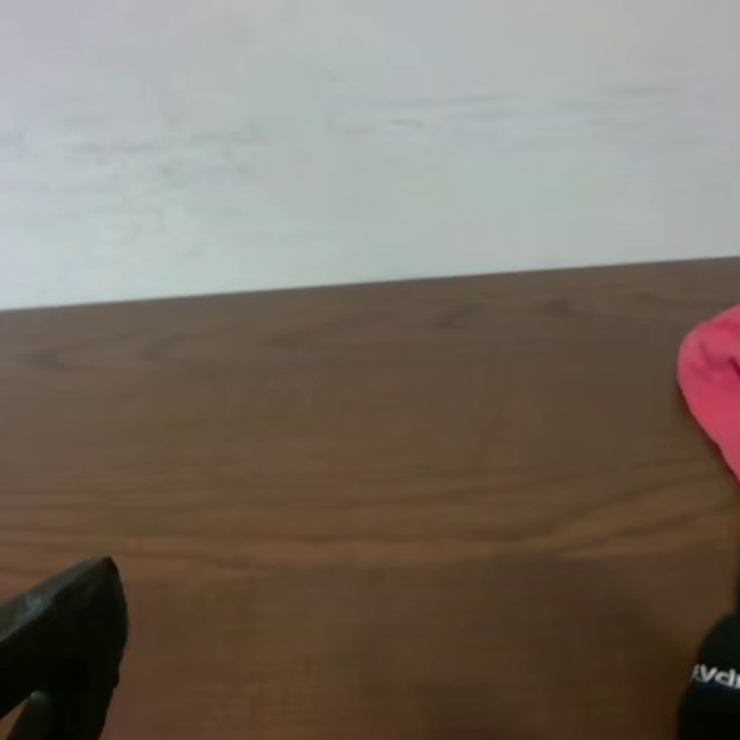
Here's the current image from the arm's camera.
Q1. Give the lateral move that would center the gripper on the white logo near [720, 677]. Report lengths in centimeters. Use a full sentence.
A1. Laterally, the white logo near [720, 677] lies away from the gripper tips by 10.4 cm right.

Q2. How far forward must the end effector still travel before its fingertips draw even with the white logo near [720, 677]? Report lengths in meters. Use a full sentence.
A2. The axial distance from the jaws to the white logo near [720, 677] is 0.109 m.

